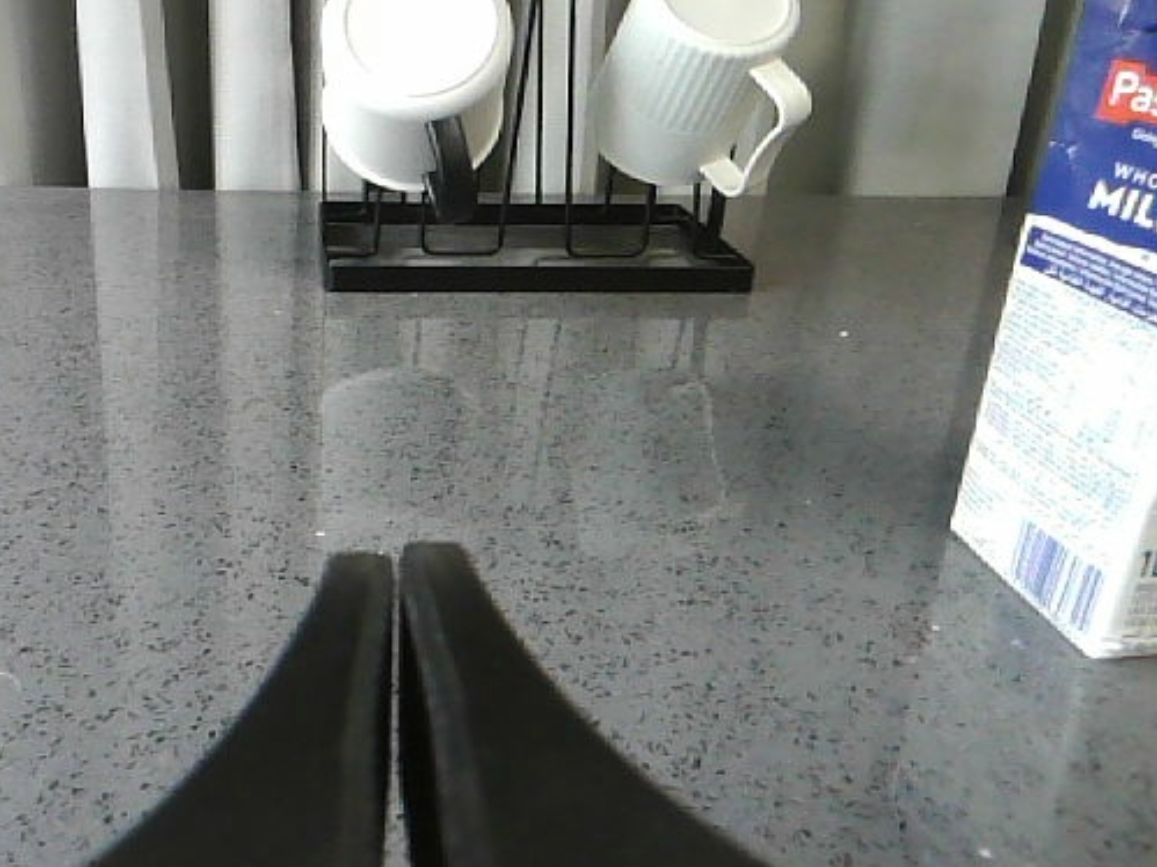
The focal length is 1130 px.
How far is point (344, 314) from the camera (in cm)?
54.5
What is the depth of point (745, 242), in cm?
68.2
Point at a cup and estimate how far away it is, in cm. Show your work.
Pixel: (692, 63)
Endpoints: (618, 31), (807, 113)
Span in pixels = sqrt((807 - 618)^2 + (113 - 31)^2) = 206 px
True span: about 9.6 cm
Depth = focal length * true span / span in pixels = 1130 * 9.6 / 206 = 52.7 cm
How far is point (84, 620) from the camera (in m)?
0.31
